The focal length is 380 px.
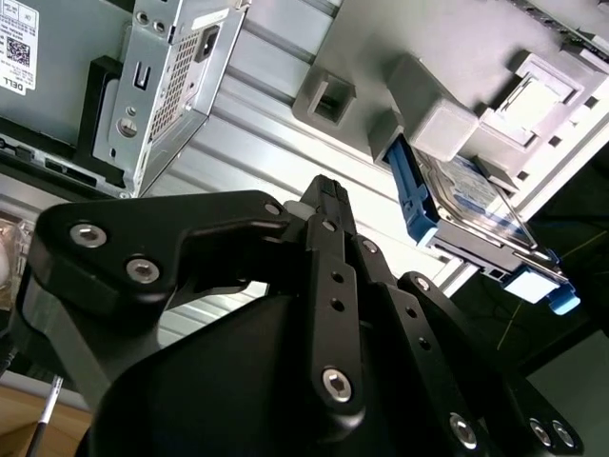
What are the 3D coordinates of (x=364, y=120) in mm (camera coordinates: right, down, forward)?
(55, -95, 337)

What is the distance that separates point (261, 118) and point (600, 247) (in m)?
1.51

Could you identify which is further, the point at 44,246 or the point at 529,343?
the point at 529,343

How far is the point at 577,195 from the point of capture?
1215mm

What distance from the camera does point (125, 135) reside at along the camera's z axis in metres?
0.18

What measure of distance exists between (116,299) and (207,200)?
0.137ft

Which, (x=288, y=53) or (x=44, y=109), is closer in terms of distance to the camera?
(x=44, y=109)

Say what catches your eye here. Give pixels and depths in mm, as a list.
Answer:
- ribbed aluminium table (258, 125): 350 mm
- pale grey moulded plastic holder (438, 106): 189 mm

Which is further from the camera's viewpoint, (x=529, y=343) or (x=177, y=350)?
(x=529, y=343)

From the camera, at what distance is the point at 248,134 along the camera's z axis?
0.36 meters

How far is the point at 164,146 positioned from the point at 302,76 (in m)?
0.14

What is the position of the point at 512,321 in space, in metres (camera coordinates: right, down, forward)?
(0.868, 0.393, 1.550)

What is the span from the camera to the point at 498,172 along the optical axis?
333 mm

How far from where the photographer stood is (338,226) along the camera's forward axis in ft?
0.42

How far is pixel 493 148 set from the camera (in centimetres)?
34.0

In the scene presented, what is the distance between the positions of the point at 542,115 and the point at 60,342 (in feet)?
1.19

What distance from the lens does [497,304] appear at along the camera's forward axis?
150.8cm

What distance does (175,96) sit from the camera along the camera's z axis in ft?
0.85
